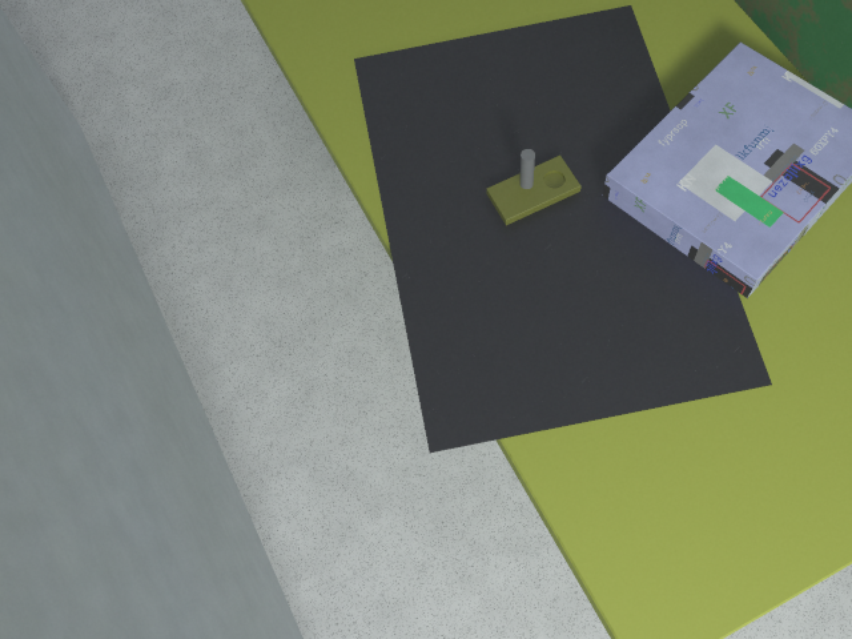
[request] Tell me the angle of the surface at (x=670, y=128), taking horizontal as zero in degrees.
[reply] 0
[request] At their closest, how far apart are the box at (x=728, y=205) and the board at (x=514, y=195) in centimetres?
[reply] 2.5
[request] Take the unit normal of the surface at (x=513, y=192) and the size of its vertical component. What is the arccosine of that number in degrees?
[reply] 1
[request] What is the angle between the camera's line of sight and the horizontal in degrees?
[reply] 65
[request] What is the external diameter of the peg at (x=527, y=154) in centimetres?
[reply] 1.5
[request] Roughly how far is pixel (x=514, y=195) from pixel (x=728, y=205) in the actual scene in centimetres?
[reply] 22.2
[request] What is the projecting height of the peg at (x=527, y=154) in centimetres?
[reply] 5.4
